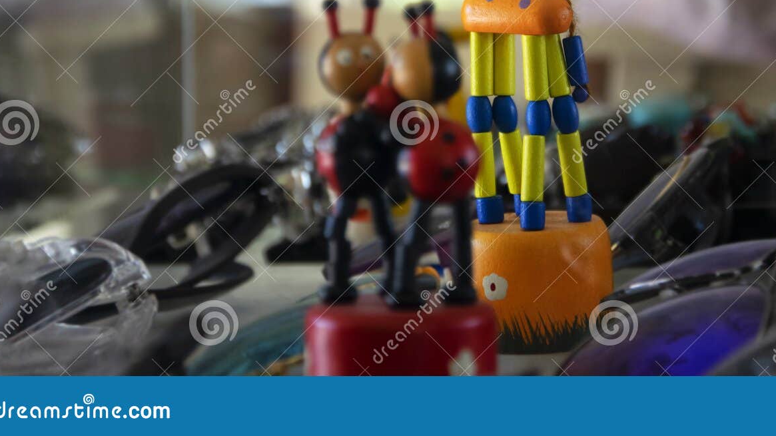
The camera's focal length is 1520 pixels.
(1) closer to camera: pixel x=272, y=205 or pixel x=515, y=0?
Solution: pixel x=515, y=0
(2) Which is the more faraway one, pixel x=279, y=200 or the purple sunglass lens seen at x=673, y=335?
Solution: pixel x=279, y=200
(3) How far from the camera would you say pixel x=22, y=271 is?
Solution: 41.8cm
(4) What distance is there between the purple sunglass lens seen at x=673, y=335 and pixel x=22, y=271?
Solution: 18.0cm
